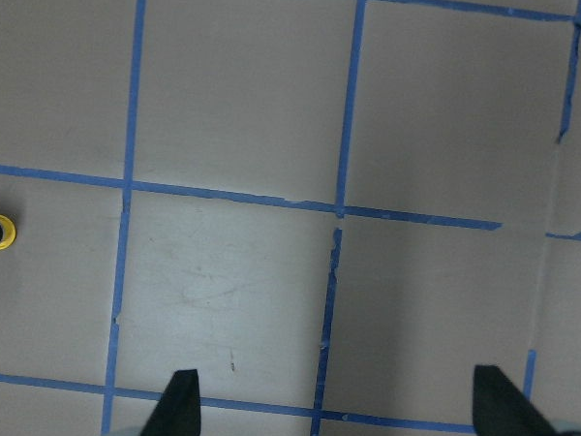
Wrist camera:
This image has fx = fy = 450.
Operator: depth of pixel (x=115, y=390)
Roughly is fine. Tell me briefly.
Robot: In this image, the depth of pixel (x=115, y=390) is roughly 21 inches.
Operator: Need depth of pixel (x=126, y=366) from the camera. Roughly is fine. Tell me briefly.
Robot: In this image, the depth of pixel (x=126, y=366) is roughly 21 inches.
Operator: What distance separates pixel (x=456, y=115) from pixel (x=351, y=206)? Roughly is fine. Tell me briefly.
Robot: A straight line from pixel (x=456, y=115) to pixel (x=351, y=206) would be 6 inches long.
Operator: What depth does the camera see pixel (x=6, y=360) at? Roughly is fine. Tell me briefly.
Robot: Seen from the camera, pixel (x=6, y=360) lies at a depth of 21 inches.
Operator: In this image, is pixel (x=456, y=115) over 10 inches away from the camera?
Robot: yep
